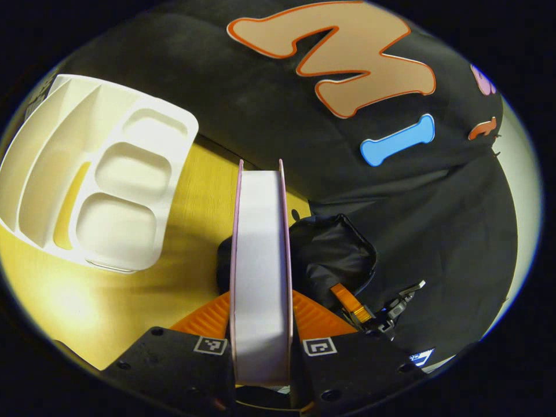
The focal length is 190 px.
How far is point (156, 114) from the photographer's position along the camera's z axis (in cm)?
17.7

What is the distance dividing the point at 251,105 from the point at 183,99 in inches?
5.29

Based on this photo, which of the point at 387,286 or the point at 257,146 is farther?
the point at 387,286

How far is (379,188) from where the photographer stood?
724mm

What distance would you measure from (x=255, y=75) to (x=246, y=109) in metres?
0.092

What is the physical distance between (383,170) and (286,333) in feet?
2.228

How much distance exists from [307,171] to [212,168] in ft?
0.953

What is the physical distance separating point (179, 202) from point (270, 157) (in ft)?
0.913

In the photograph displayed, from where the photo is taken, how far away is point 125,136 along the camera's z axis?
0.473 ft

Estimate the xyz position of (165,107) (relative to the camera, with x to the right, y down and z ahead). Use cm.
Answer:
(-15.0, -15.9, 18.4)

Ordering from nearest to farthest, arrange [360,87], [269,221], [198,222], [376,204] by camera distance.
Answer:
1. [269,221]
2. [360,87]
3. [198,222]
4. [376,204]

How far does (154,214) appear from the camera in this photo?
165mm

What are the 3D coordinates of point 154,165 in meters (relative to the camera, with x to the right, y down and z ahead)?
(-0.144, -0.059, 0.179)

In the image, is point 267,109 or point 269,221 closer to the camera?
point 269,221

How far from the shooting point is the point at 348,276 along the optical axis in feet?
1.048

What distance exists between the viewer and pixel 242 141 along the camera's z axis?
1.372 feet

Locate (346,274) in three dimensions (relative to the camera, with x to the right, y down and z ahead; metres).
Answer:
(0.134, 0.144, 0.323)

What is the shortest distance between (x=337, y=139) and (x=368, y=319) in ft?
1.555

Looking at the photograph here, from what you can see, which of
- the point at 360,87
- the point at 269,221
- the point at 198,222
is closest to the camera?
the point at 269,221

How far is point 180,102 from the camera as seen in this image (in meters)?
0.272

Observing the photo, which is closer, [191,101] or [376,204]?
[191,101]

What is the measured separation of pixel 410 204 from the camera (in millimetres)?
837

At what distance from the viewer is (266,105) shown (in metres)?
0.312
